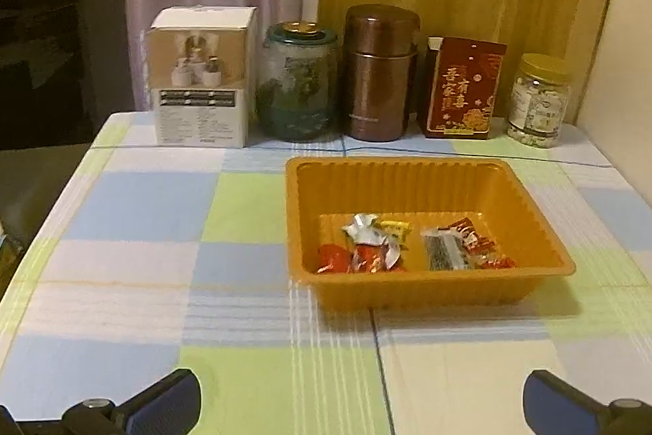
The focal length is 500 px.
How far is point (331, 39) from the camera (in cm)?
64.9
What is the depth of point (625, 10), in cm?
68.9
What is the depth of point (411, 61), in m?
0.687
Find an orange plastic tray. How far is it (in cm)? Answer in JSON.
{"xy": [425, 191], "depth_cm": 59.4}
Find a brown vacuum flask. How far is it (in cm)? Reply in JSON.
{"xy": [381, 35], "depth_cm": 64.4}
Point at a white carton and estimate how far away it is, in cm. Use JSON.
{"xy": [200, 50], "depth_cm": 58.8}
